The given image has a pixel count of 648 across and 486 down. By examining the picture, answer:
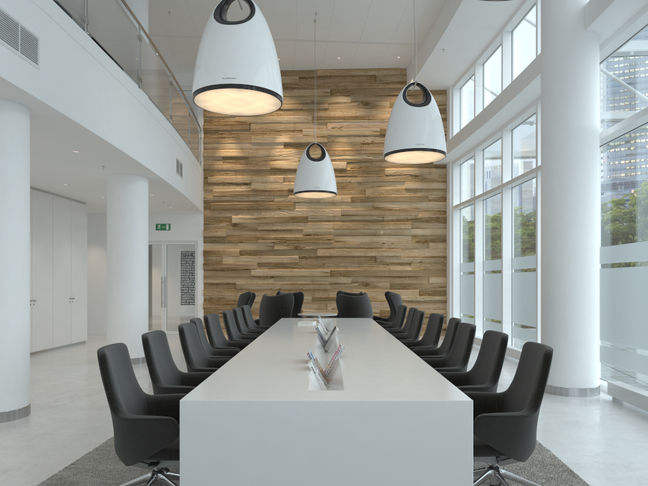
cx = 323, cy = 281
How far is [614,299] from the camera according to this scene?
6.97m

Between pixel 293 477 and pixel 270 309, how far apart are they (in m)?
7.10

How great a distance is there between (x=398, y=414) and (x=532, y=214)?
25.2 feet

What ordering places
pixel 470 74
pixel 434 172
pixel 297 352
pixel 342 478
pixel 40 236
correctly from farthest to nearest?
pixel 434 172 > pixel 470 74 > pixel 40 236 > pixel 297 352 > pixel 342 478

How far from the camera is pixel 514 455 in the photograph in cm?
312

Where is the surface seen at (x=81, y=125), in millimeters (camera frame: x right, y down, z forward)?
(-2723, -1754, 6298)

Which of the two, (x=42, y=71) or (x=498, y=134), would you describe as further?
(x=498, y=134)

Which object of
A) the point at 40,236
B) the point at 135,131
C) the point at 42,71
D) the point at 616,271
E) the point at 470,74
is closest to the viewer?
the point at 42,71

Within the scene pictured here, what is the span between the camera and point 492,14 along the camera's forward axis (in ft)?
33.0

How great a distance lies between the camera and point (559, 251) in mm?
6654

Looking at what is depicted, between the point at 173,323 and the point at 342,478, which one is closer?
the point at 342,478

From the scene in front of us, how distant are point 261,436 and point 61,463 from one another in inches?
84.6

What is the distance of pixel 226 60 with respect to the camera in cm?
505

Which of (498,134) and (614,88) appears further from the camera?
(498,134)

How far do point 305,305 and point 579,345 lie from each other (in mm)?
8365

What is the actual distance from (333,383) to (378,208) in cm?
1065

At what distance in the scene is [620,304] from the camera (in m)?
6.82

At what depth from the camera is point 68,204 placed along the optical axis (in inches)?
457

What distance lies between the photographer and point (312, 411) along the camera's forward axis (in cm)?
286

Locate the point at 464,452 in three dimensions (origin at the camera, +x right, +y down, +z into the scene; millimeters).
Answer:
(718, 868, 2862)

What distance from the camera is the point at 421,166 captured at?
14054 millimetres

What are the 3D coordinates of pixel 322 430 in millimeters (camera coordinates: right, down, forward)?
(-8, 760, 2866)

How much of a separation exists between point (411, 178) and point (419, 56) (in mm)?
2840
